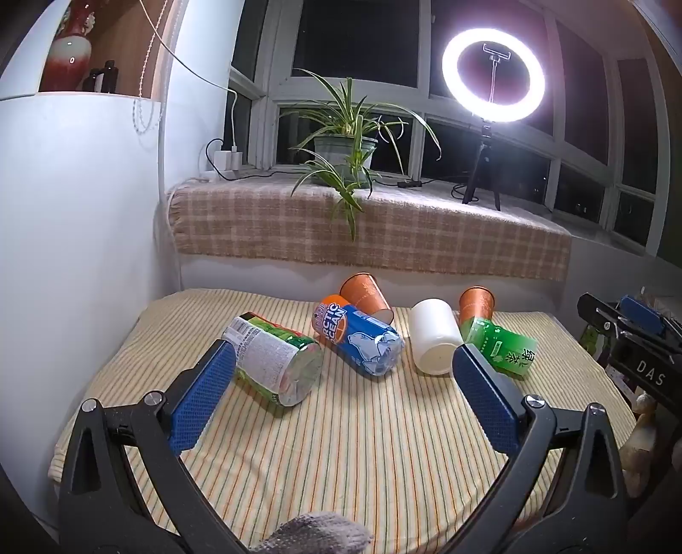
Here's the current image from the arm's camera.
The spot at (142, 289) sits 0.407 meters from the camera.
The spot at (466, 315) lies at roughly 0.398 meters from the camera.
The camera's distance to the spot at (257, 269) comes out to 0.502 meters.
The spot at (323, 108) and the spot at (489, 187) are 0.929 meters apart.
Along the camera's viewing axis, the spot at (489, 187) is 1.176 meters out.
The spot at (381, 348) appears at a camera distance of 0.296 meters.
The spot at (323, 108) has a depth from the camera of 1.053 meters.
